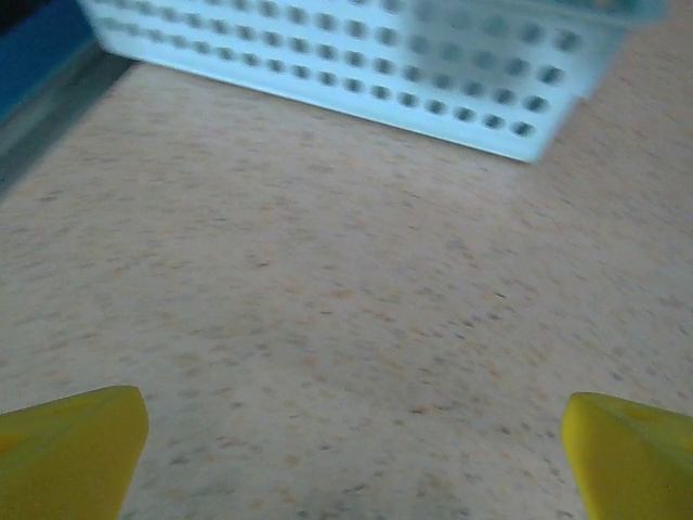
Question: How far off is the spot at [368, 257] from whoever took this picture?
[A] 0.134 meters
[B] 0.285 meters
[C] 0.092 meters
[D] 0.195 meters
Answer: [D] 0.195 meters

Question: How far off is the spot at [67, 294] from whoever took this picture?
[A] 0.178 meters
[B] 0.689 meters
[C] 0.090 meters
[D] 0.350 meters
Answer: [A] 0.178 meters

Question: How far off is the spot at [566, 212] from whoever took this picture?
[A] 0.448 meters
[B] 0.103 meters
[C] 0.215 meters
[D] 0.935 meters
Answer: [C] 0.215 meters

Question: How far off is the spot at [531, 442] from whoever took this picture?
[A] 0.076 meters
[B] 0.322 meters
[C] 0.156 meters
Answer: [C] 0.156 meters

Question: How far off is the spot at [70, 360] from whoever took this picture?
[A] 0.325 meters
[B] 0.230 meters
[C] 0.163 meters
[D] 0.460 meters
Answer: [C] 0.163 meters

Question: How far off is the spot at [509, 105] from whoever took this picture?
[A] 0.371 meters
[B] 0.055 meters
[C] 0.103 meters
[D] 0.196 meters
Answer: [D] 0.196 meters

